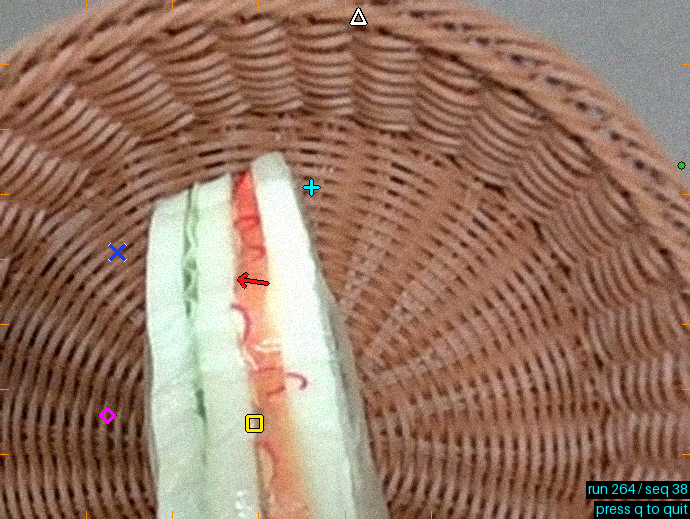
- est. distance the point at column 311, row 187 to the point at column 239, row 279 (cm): 7.6
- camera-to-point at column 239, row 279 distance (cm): 25.7
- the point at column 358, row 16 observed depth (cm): 28.0
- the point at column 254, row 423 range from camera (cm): 23.3
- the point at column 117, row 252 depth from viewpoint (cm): 32.7
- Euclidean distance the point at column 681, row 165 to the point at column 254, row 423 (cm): 19.2
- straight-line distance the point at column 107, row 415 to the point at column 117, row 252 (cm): 5.6
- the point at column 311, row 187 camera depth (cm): 32.6
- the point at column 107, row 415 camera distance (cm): 32.7
